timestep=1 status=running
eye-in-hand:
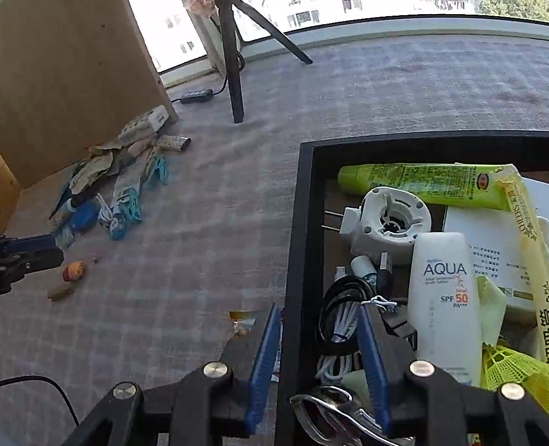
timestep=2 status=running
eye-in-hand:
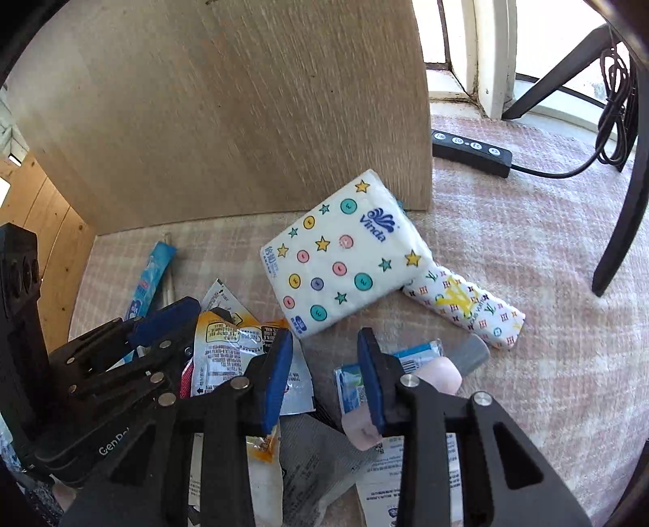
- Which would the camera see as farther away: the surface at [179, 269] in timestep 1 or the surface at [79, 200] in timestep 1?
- The surface at [79, 200] in timestep 1.
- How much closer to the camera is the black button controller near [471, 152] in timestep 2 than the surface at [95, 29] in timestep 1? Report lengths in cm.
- 22.2 centimeters.
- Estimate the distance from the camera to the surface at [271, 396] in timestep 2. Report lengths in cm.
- 7.3 centimeters.
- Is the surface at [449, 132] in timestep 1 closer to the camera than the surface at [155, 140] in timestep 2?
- No.
